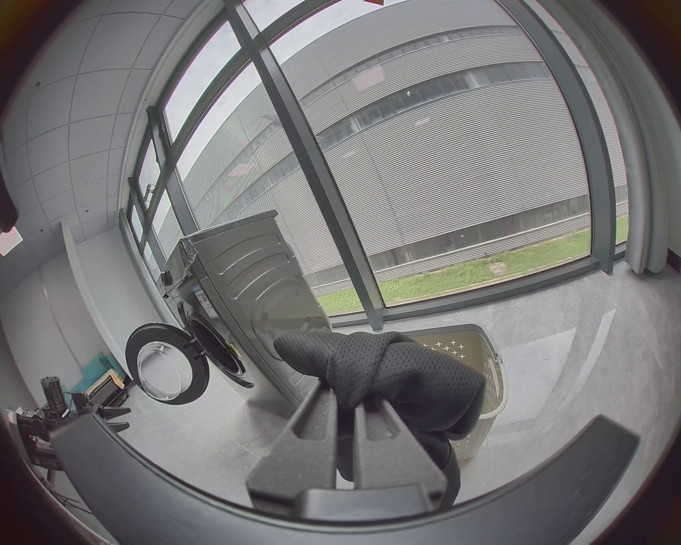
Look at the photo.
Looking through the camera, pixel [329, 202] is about 87.7 centimetres away.
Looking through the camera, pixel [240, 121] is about 96.5 centimetres away.
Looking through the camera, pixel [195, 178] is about 133.5 centimetres away.
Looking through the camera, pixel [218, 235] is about 48.7 centimetres away.
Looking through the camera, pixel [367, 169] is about 88.1 centimetres away.
